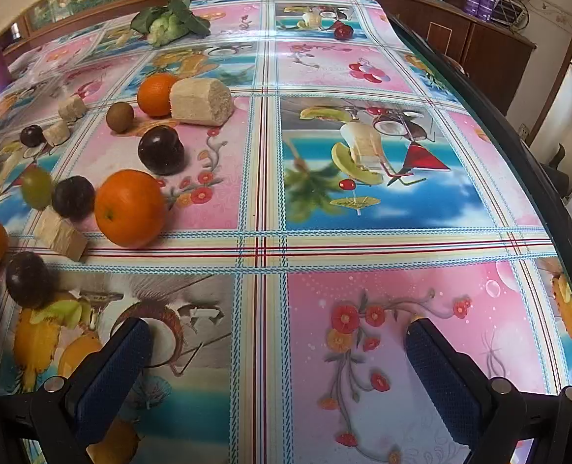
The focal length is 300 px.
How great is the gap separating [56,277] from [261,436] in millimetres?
123

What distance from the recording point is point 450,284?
12.5 centimetres

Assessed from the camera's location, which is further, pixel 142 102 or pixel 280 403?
pixel 142 102

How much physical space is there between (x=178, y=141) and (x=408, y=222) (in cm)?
13.8

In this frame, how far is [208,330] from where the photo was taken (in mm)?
112

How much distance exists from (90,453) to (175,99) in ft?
0.66

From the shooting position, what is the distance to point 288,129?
19.0 cm

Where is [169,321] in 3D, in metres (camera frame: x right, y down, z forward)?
(-0.047, 0.037, 0.113)

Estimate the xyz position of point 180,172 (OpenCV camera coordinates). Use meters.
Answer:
(-0.061, -0.035, 0.165)

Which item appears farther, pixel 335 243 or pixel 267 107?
pixel 267 107

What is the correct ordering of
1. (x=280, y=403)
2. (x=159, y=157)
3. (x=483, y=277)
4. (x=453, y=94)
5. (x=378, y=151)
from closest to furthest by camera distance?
(x=280, y=403) → (x=483, y=277) → (x=159, y=157) → (x=378, y=151) → (x=453, y=94)

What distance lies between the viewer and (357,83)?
238 mm

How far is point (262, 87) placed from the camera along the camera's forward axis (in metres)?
0.23

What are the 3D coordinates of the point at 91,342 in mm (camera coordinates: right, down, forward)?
(-83, 48, 104)

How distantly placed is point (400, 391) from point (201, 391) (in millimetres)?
74

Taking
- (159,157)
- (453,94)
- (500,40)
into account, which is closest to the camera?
(159,157)

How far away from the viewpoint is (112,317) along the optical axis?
0.11 metres

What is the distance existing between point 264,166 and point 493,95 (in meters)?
1.48

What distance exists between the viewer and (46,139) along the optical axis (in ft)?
0.59

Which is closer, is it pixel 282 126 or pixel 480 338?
pixel 480 338

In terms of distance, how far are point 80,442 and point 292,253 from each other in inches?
4.35

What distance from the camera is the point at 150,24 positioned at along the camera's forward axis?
28.8 cm

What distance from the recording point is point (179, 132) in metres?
0.19
